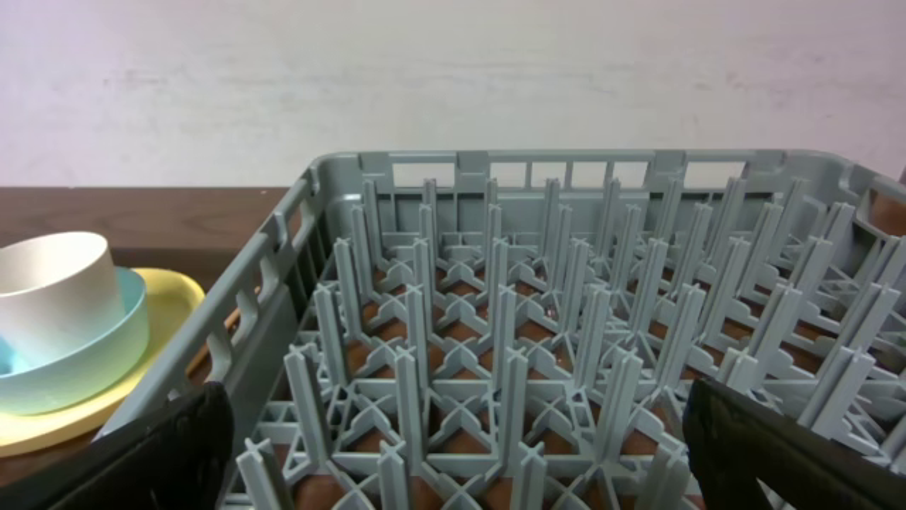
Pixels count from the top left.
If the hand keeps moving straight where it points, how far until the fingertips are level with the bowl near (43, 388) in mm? Around 145 millimetres.
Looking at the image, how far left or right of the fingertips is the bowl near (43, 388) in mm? 249 millimetres to the left.
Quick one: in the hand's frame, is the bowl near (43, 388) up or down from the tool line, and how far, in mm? 120 millimetres down.
